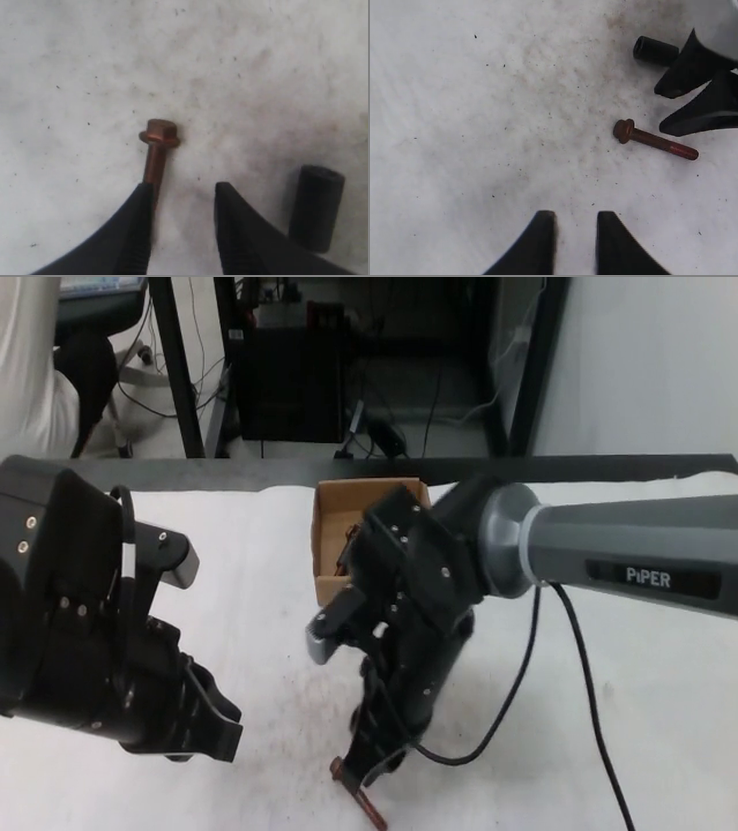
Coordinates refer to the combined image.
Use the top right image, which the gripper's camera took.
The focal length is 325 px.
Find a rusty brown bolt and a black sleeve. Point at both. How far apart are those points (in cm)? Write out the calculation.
Rusty brown bolt: pixel (654, 139), depth ≈ 25.7 cm
Black sleeve: pixel (655, 50), depth ≈ 26.5 cm
Difference across the image ≈ 7.3 cm
Depth difference = 26.5 − 25.7 = 0.8 cm
Distance = √(difference across the image² + depth difference²) = √(7.3² + 0.8²) = 7.3 cm
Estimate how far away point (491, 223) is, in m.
0.22
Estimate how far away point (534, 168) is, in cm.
23.7
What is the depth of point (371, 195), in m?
0.21
